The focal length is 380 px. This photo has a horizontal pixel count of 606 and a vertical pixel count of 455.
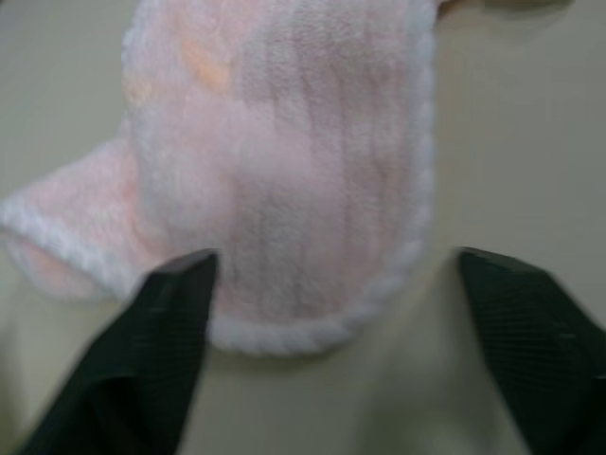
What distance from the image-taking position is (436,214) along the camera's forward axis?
0.322ft

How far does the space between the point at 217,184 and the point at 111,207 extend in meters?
0.044

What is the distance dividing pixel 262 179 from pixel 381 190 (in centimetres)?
3.4

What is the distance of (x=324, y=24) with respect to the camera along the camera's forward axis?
101 millimetres

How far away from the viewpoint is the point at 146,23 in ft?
0.406

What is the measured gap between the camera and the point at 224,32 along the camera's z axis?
12.6cm

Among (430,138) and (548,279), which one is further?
(430,138)

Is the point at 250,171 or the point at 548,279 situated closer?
the point at 548,279

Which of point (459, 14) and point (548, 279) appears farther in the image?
point (459, 14)

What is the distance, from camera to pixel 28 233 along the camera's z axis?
5.01 inches

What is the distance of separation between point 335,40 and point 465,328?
3.23 inches

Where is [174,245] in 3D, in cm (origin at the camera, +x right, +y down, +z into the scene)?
(-3.9, 0.5, 11.5)

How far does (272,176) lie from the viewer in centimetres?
11.0

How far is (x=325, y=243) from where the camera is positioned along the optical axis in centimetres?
10.5

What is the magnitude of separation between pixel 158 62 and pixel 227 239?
6.4cm

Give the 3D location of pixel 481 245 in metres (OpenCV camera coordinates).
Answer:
(0.045, 0.004, 0.094)

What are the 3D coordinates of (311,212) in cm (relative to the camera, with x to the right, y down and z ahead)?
(0.2, -0.5, 10.8)

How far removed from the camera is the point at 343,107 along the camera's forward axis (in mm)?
106

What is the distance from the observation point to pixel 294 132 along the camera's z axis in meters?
0.111

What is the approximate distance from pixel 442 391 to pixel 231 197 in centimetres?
7.6
